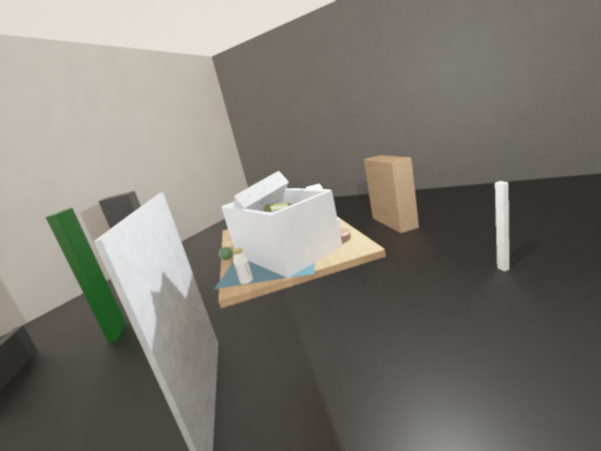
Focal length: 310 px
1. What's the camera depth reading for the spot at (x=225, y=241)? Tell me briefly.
That's 153.4 centimeters.
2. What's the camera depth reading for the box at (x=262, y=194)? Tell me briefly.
That's 113.4 centimeters.
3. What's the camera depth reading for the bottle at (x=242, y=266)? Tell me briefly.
That's 101.4 centimeters.
